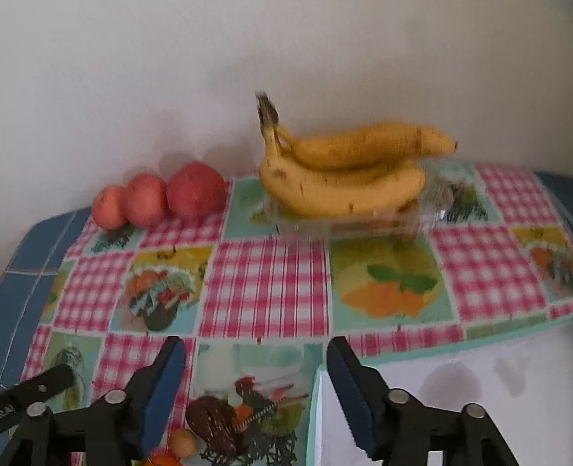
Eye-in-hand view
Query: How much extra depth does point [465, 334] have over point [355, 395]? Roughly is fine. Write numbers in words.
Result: thirteen centimetres
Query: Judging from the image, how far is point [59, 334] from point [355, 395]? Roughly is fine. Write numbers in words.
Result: thirty-nine centimetres
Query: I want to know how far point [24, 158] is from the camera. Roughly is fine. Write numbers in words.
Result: thirty-eight centimetres
